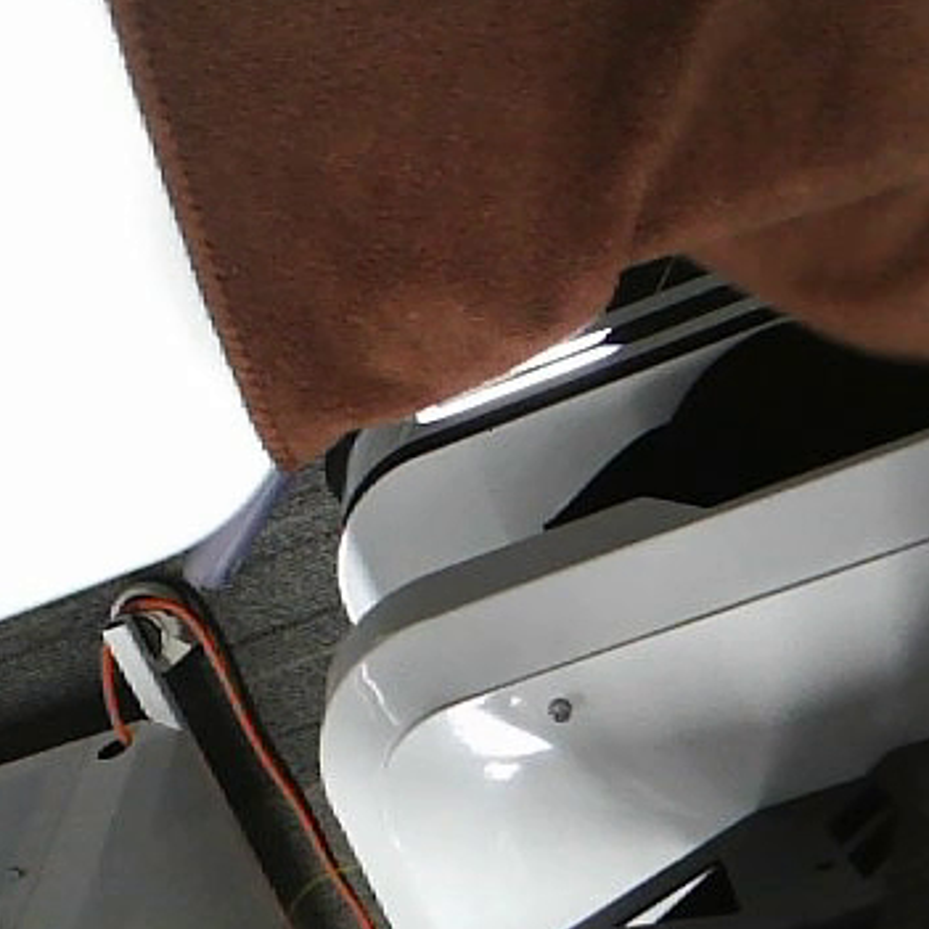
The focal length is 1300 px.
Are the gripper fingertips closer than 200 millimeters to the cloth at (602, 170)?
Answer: yes
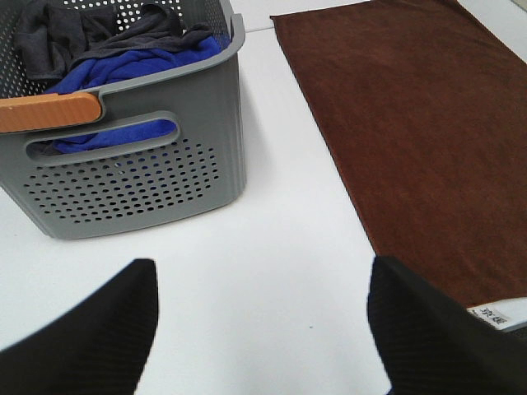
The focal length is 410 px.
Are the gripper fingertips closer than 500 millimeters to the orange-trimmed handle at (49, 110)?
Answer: yes
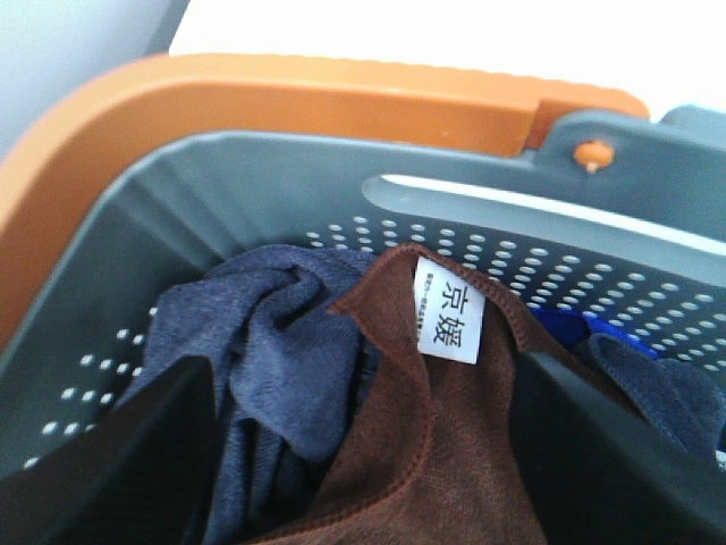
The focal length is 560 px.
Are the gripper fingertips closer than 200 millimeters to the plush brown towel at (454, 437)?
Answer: yes
